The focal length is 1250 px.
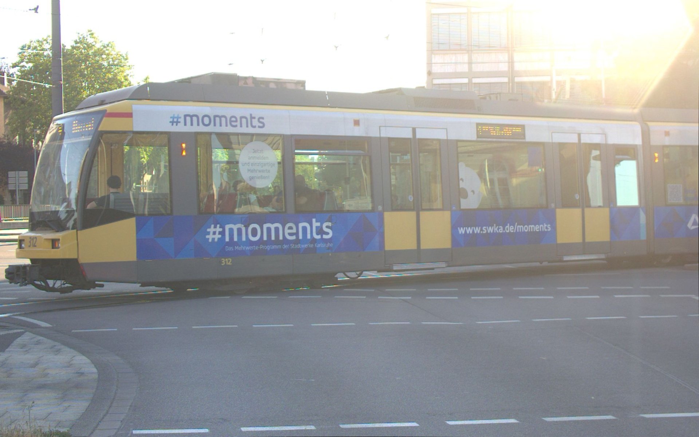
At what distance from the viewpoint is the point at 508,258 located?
22.8 metres

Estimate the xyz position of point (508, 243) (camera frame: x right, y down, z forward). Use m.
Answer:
(2.94, 0.52, 22.78)

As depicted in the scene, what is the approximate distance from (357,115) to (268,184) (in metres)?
2.23

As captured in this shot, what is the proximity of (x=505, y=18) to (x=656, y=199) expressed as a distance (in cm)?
3058

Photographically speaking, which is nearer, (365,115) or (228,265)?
(228,265)

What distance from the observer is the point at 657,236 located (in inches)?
998

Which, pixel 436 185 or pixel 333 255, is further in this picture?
pixel 436 185

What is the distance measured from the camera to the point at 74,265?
17981mm

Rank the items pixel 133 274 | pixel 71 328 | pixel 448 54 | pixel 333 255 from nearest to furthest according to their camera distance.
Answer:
pixel 71 328 < pixel 133 274 < pixel 333 255 < pixel 448 54

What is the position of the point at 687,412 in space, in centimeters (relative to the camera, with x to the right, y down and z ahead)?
(246, 142, 902)

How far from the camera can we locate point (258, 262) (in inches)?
766

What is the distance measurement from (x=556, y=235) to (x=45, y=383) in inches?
581

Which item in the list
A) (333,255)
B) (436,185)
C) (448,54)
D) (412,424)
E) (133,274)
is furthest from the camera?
(448,54)

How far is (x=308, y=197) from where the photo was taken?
802 inches

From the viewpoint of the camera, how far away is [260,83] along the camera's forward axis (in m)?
20.1

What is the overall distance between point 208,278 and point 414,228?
4.26 meters

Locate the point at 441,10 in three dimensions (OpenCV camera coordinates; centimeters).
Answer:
(416, -893, 5520)

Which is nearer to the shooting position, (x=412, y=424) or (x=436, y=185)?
(x=412, y=424)

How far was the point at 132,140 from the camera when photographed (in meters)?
20.7

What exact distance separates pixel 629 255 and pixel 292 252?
321 inches

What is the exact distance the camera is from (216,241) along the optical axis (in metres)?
19.0

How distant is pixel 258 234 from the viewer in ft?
63.8

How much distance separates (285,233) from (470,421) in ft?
37.3
